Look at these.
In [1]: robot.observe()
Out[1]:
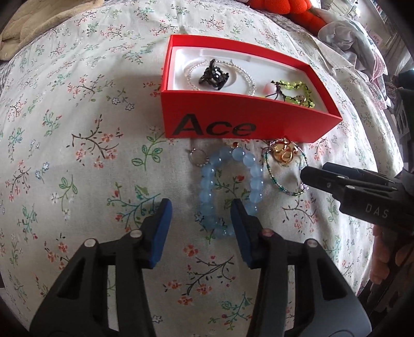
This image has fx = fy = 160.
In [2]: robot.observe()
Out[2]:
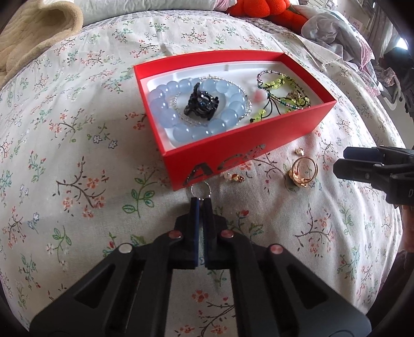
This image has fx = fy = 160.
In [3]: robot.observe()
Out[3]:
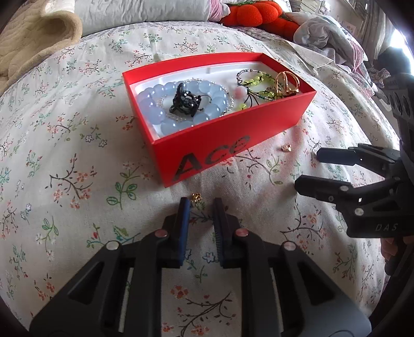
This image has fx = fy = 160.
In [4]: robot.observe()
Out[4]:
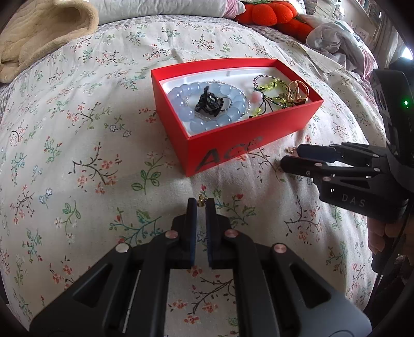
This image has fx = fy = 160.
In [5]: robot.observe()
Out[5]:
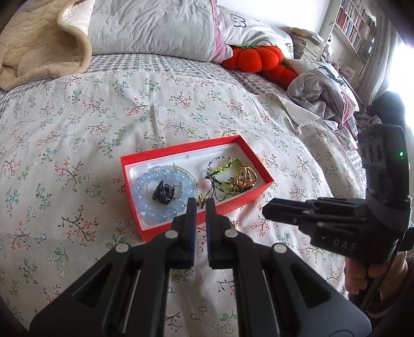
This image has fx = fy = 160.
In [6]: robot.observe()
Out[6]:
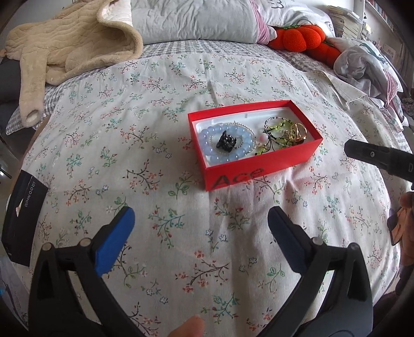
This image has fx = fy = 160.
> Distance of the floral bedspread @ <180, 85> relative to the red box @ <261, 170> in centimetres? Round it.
about 30 centimetres
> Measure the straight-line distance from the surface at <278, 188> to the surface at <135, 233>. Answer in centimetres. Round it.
about 20 centimetres
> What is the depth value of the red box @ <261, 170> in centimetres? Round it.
about 20 centimetres
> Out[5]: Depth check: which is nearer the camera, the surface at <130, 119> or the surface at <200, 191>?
the surface at <200, 191>
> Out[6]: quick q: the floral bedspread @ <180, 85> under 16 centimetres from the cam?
no
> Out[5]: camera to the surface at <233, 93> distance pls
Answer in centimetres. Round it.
about 44 centimetres
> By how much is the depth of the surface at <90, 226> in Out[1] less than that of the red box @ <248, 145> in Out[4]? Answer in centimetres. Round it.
4 centimetres
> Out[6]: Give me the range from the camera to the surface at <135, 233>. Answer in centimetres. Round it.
about 18 centimetres
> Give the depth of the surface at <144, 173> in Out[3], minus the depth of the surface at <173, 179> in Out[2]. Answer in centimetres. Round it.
3 centimetres
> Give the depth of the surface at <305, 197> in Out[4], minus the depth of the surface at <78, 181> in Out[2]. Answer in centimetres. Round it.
3 centimetres
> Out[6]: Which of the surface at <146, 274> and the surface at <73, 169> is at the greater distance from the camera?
the surface at <73, 169>
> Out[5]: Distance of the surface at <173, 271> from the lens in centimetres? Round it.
about 16 centimetres
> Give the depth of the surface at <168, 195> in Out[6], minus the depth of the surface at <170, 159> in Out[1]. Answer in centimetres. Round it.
7 centimetres
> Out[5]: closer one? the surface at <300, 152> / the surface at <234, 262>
the surface at <234, 262>
